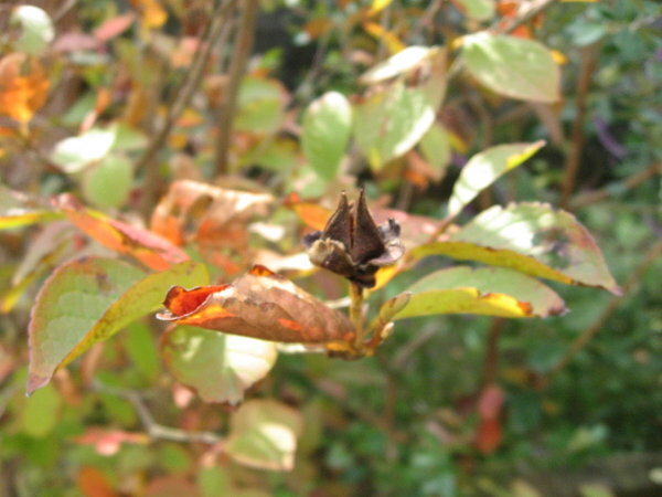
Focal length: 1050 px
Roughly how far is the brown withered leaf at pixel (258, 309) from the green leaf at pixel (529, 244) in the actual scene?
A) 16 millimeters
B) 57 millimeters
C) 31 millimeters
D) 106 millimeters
B) 57 millimeters

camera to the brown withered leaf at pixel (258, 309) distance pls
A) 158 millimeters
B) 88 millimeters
A) 158 millimeters

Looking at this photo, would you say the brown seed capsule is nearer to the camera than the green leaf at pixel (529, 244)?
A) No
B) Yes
B) Yes

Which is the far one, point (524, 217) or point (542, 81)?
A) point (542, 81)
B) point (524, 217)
A) point (542, 81)

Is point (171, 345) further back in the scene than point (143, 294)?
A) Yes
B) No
A) Yes

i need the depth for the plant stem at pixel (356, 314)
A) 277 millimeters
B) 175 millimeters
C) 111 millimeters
B) 175 millimeters

